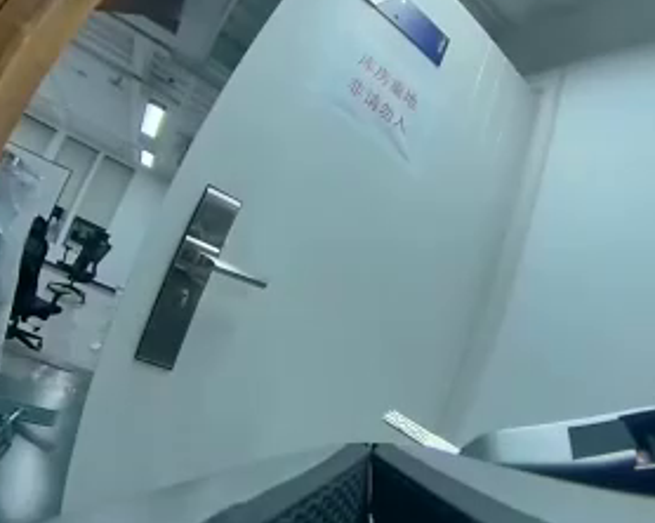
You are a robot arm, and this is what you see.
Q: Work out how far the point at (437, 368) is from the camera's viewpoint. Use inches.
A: 38.0 in
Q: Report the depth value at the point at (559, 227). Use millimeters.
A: 927 mm
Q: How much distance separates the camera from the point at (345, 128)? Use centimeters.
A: 78.2 cm
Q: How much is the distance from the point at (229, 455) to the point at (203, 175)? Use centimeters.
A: 58.0 cm
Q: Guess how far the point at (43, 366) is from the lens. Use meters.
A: 2.011 m
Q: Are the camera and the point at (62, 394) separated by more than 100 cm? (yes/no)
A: yes
